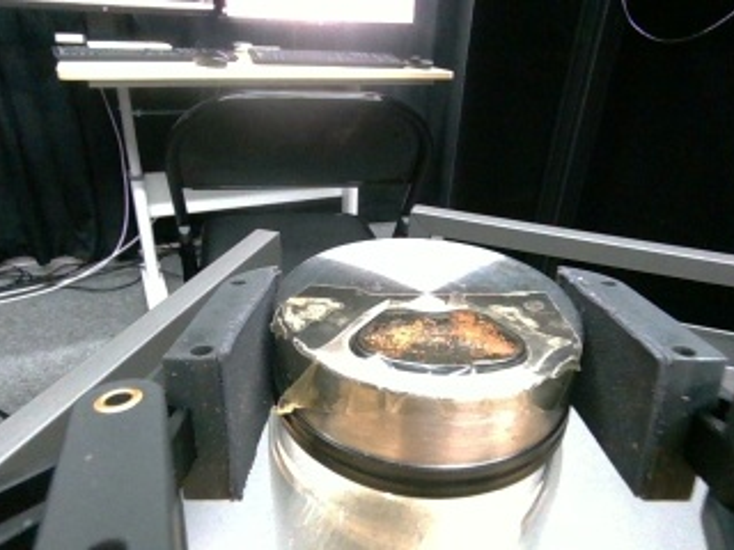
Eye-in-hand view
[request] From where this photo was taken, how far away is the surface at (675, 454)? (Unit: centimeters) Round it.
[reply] 7
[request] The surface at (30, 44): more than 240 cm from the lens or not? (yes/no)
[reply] No.
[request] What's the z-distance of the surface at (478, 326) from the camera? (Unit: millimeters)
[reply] 84
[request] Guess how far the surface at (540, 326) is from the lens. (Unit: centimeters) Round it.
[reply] 8
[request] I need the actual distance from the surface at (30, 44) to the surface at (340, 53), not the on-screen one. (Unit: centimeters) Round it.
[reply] 99
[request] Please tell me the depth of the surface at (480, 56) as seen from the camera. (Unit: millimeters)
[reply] 1572
